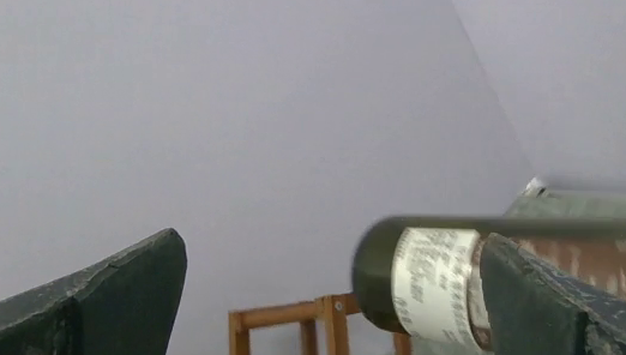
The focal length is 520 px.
Q1. How far is the spot at pixel (144, 199) to the spot at pixel (59, 212) in m? Answer in a sentence.
A1. The actual distance between the spot at pixel (144, 199) and the spot at pixel (59, 212) is close to 0.08 meters.

Q2. what is distance of the spot at pixel (144, 199) to the camera
Use m. Answer in a sentence.
A2. The distance between the lens and the spot at pixel (144, 199) is 0.55 meters.

Q3. The spot at pixel (192, 154) — depth in m? Answer in a sentence.
A3. Looking through the camera, the spot at pixel (192, 154) is about 0.57 meters away.

